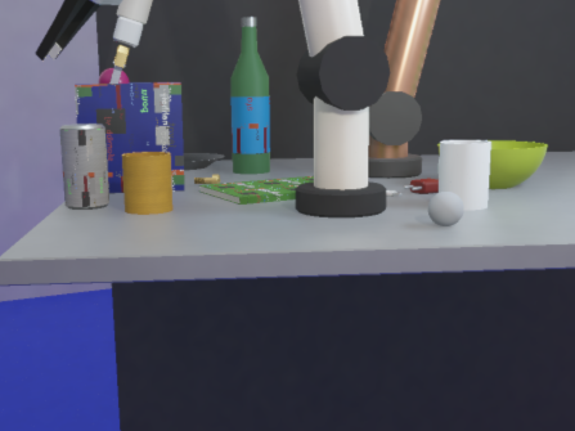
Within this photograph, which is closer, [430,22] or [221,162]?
[430,22]

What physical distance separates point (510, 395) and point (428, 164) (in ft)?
2.330

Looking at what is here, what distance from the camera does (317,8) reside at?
3.190ft

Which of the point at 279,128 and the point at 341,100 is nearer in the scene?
the point at 341,100

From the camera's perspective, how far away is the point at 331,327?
6.115ft

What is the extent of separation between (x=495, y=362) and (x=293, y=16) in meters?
0.994

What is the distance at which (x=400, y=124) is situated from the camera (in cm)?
138.7

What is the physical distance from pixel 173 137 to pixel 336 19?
39.3cm

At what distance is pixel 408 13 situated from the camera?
4.515 ft

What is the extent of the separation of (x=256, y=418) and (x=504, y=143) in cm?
95.9

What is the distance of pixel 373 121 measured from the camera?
1.381 m

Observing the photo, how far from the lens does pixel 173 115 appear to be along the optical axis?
124.2 cm

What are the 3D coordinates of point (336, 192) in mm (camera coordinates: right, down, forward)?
(64, -30, 991)

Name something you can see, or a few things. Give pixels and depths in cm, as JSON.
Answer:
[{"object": "bottle", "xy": [250, 107], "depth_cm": 146.5}, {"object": "box", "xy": [135, 122], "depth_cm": 123.3}, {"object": "mug", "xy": [147, 183], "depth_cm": 103.0}]

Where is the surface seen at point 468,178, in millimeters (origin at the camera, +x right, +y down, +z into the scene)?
(246, -50, 1040)

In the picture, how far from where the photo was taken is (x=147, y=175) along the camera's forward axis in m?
1.028

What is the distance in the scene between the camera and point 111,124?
1.226m
